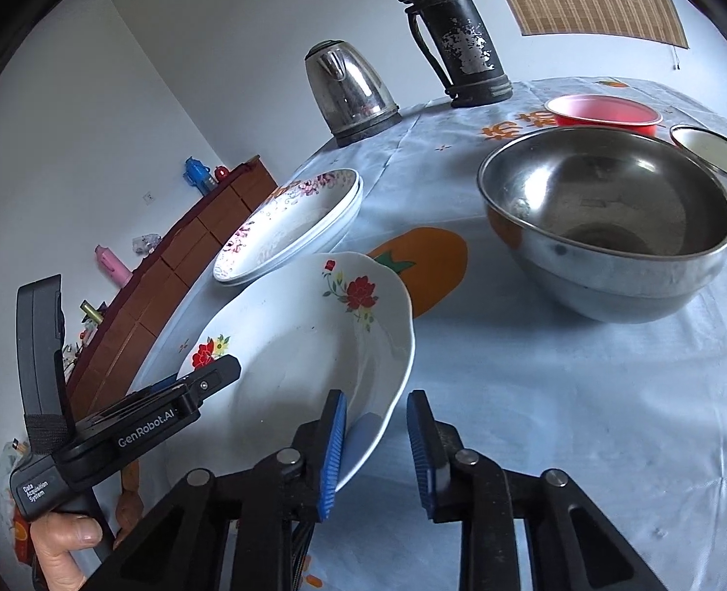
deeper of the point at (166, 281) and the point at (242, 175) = The point at (242, 175)
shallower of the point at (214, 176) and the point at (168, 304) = The point at (168, 304)
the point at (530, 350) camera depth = 12cm
